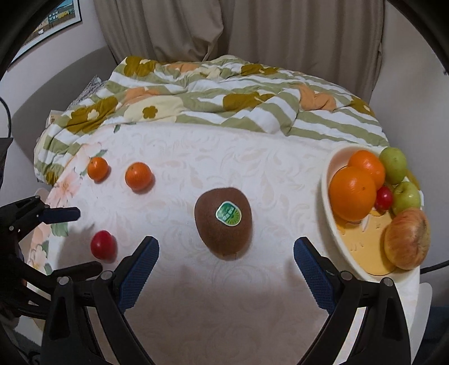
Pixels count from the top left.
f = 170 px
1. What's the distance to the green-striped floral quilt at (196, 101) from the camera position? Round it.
Approx. 62 cm.
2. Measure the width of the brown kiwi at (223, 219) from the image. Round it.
Approx. 5 cm.
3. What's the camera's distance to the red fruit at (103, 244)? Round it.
Approx. 15 cm.
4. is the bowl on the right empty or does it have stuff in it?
it has several pieces of fruit in it.
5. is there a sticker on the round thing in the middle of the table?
yes, there is
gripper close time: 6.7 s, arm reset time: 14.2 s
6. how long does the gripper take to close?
6.7 s
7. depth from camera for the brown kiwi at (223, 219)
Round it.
Approx. 14 cm.
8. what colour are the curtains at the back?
the curtains are a greyish beige.
